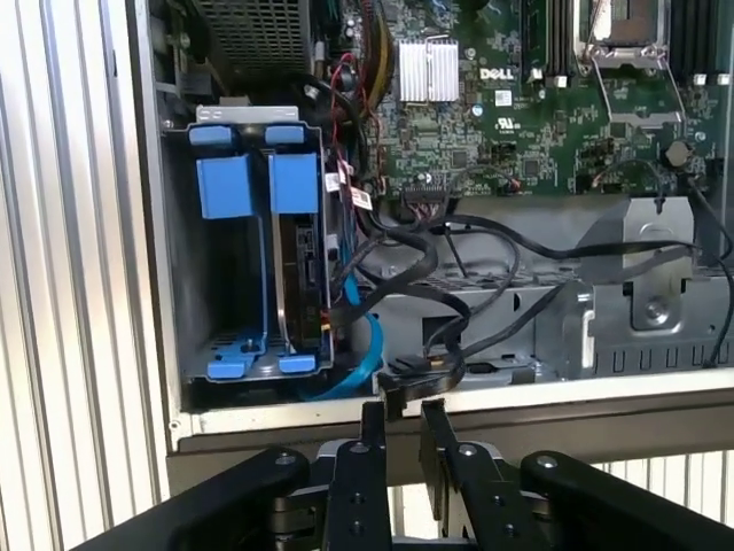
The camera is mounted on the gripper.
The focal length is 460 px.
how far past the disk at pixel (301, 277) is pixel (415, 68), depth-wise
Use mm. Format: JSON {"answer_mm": 118}
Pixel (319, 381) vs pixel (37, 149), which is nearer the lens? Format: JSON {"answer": "pixel (319, 381)"}
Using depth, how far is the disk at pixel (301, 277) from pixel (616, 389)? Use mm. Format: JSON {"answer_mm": 162}
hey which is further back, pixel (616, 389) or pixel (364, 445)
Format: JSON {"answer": "pixel (616, 389)"}
